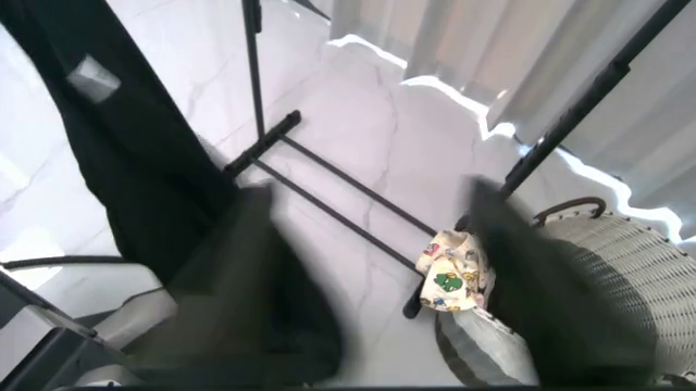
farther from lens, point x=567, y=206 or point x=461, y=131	point x=461, y=131
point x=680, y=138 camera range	1.09 meters
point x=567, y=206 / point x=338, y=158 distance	0.79 meters
